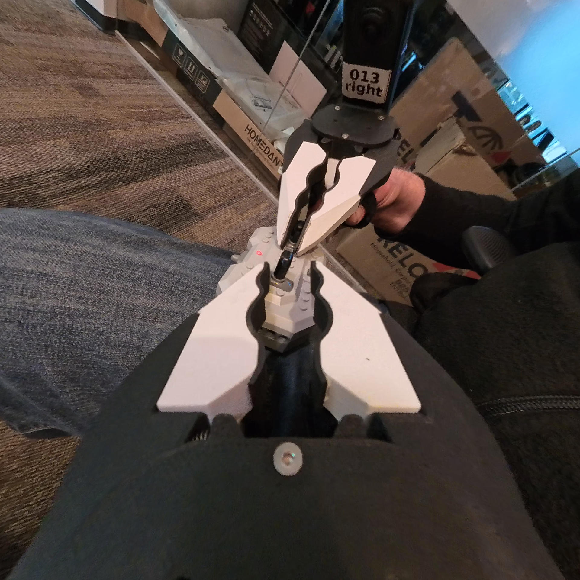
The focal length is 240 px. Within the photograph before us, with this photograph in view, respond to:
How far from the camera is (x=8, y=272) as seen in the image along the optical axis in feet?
0.438

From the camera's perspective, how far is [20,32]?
96.4 centimetres

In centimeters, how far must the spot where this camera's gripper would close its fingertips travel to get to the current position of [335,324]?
7.1

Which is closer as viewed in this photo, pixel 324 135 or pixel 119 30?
pixel 324 135

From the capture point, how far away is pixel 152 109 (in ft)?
3.859

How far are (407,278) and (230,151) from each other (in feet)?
3.964

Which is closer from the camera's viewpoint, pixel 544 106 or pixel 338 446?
pixel 338 446

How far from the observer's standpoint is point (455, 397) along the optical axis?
0.064 metres

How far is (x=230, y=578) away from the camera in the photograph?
3.6cm

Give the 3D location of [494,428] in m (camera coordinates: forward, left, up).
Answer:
(0.115, -0.097, -0.066)

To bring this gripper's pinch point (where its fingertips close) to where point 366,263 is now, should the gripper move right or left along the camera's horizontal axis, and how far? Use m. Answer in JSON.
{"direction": "right", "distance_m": 0.449}

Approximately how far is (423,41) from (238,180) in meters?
2.606

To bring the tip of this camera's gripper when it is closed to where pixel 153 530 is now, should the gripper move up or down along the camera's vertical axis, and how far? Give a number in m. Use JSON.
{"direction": "down", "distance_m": 0.055}

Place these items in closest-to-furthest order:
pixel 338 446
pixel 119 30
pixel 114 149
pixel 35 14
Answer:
1. pixel 338 446
2. pixel 114 149
3. pixel 35 14
4. pixel 119 30

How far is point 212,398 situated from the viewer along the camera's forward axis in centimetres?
6.4

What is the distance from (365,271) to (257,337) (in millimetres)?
1463

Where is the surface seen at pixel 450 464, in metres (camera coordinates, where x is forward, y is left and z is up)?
(0.052, -0.034, -0.037)

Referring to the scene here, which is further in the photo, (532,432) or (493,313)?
(493,313)

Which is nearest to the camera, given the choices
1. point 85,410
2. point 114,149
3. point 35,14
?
point 85,410

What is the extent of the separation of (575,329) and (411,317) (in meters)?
0.118

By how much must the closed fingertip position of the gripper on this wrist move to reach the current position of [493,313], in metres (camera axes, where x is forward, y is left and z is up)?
(0.006, -0.132, -0.031)

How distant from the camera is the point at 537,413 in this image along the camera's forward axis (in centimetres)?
10.8

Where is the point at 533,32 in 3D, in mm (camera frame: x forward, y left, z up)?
(689, -689, 729)

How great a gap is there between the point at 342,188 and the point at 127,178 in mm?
1062

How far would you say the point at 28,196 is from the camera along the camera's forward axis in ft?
2.387

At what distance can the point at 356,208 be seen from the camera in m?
0.190
